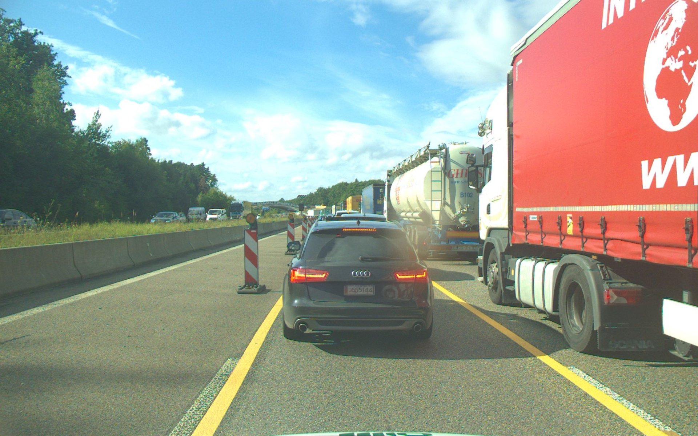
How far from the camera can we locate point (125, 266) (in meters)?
16.1

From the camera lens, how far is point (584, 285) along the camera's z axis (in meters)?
6.85

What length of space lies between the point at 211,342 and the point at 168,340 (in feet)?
1.84

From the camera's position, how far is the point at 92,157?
236 feet

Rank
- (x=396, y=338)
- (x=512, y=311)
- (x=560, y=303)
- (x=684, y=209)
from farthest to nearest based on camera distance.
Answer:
(x=512, y=311) → (x=560, y=303) → (x=396, y=338) → (x=684, y=209)

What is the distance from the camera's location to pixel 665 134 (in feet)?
16.4

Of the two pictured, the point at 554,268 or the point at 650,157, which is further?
the point at 554,268

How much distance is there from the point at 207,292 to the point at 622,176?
820 cm

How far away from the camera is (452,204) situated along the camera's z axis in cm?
1872

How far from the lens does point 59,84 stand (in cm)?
5551

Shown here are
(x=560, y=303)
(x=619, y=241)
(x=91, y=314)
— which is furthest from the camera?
(x=91, y=314)

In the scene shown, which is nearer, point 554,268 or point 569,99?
point 569,99

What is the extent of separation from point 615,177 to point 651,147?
68cm

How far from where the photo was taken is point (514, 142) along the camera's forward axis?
9.35 metres

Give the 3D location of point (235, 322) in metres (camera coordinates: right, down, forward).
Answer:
(-1.71, 1.48, 8.41)

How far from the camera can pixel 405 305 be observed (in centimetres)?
646

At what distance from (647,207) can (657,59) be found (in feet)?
4.14

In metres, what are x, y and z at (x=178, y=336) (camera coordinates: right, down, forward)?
(-2.23, 1.48, 7.45)

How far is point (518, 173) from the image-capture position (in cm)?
971

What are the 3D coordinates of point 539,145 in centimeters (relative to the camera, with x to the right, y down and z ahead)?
(253, -91, 805)

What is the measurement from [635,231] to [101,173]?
7489 cm

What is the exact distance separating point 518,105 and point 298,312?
16.2ft

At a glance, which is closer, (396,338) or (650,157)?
(650,157)
